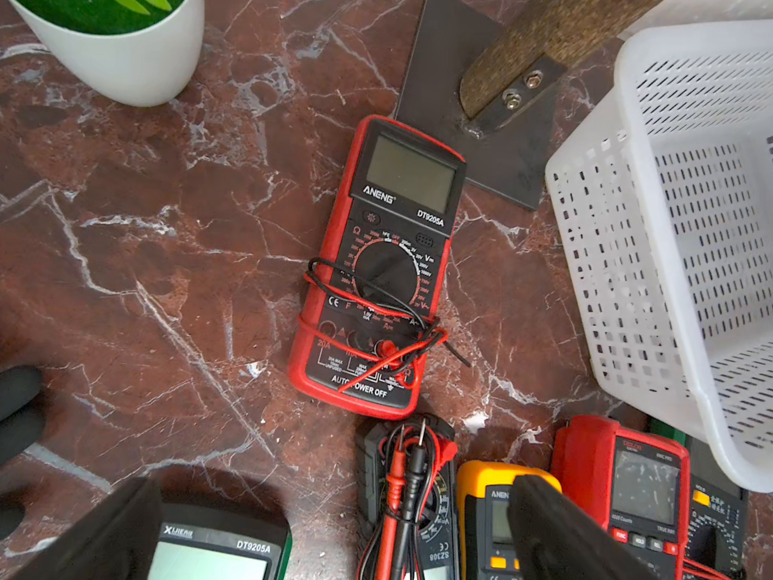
the depth at the red-cased multimeter at (378, 268) in centimetres? Roughly is fine. Answer in JSON.
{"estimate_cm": 24}

Left of the end effector or right of it, where's the red-cased multimeter at (378, 268)? Answer in JSON.
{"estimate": "right"}

